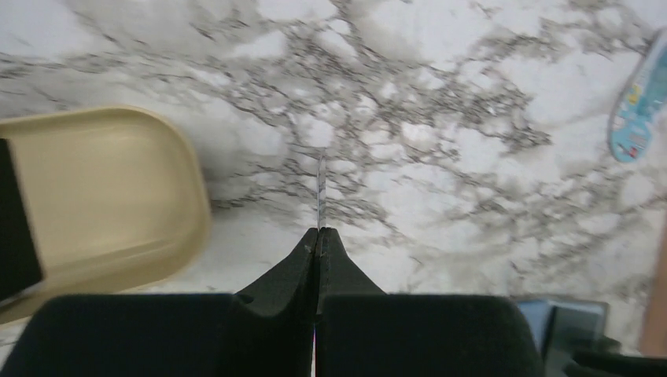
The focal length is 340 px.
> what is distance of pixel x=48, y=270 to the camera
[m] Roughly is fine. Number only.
0.21
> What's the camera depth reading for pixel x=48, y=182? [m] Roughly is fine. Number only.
0.20
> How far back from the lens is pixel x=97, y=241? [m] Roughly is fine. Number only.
0.22
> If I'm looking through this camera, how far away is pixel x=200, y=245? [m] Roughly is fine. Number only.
0.23
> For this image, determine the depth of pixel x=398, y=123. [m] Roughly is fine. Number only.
0.29
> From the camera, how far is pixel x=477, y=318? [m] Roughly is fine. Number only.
0.03
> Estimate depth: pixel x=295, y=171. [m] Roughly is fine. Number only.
0.26
